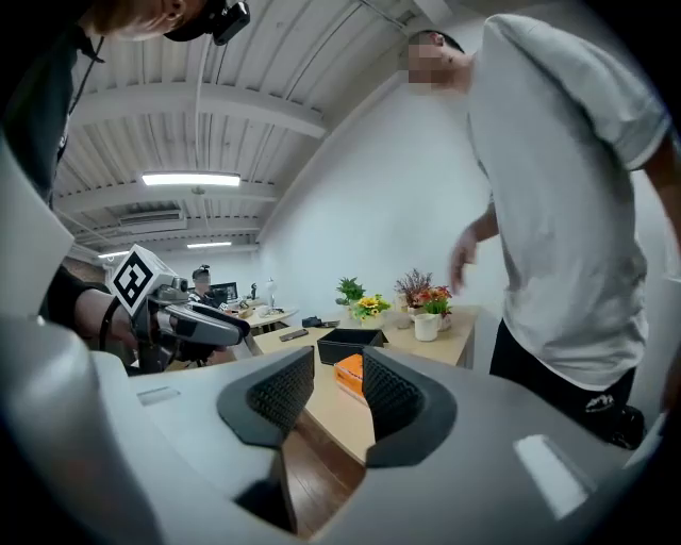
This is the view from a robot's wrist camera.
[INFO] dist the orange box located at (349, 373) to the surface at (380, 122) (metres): 1.879
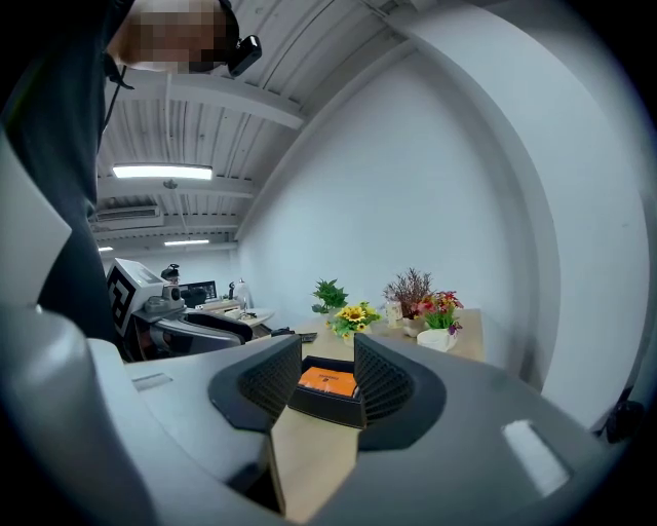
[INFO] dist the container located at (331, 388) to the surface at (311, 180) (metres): 1.795
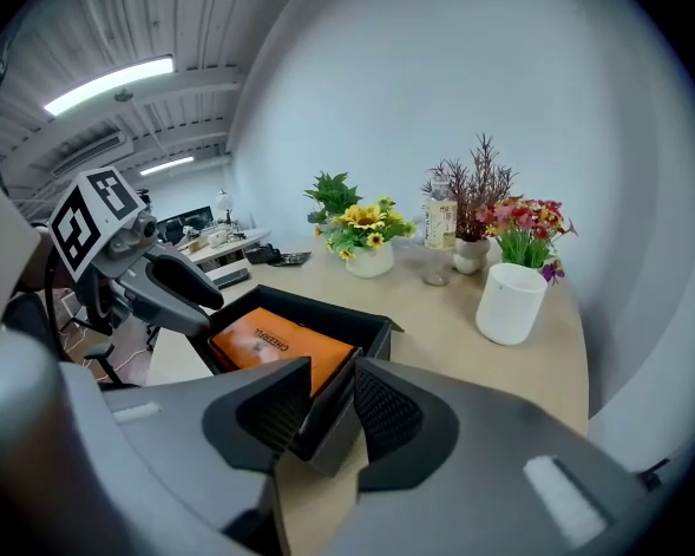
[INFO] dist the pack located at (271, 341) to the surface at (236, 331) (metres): 0.051
